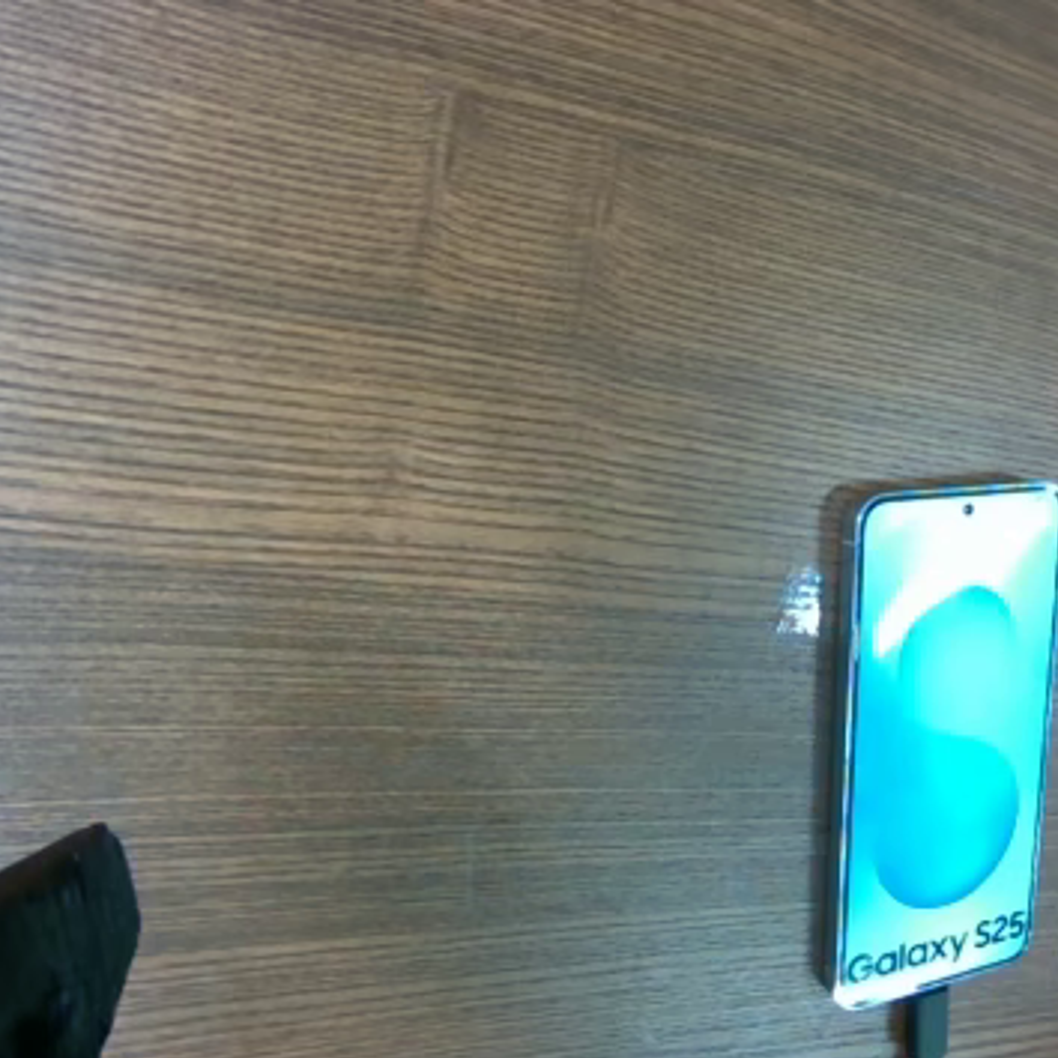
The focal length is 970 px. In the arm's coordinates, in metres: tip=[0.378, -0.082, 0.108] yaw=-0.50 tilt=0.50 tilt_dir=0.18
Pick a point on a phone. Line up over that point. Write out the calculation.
Phone: pixel (951, 572)
Where the gripper would land: (385, 619)
Error right in the image: about 0.148 m
Error up in the image: about 0.002 m
Image right, in the arm's axes = (cos(yaw), sin(yaw)) = (cos(-0.50), sin(-0.50)) = (0.878, -0.479)
Image up, in the arm's axes = (-sin(yaw), cos(yaw)) = (0.479, 0.878)
Move = error right * image right + error up * image up = 0.148 * (0.878, -0.479) + 0.002 * (0.479, 0.878) = (0.131, -0.069) m
Target = tip + move = (0.378, -0.082) + (0.131, -0.069) = (0.509, -0.151) m
Distance to move = sqrt(0.131^2 + (-0.069)^2) = 0.148 m
Lined up before the move (within 0.02 m)? 0.148 >= 0.02, so no
